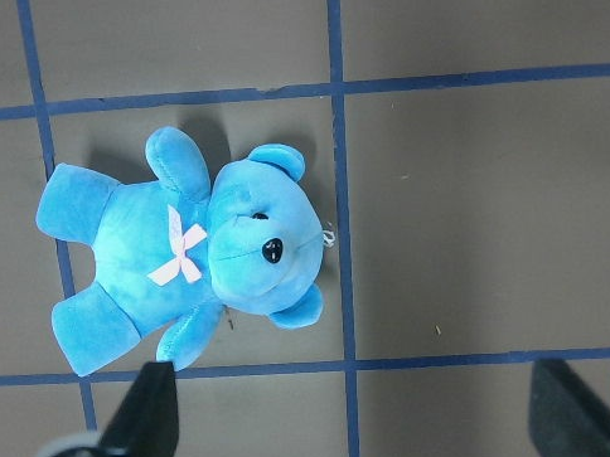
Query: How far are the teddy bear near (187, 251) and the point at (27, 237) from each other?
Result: About 16.0 cm.
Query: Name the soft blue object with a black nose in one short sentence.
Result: It is a blue plush teddy bear.
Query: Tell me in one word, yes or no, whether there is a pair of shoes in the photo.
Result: No
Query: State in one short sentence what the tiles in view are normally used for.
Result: They are normally used to cover a floor or another surface.
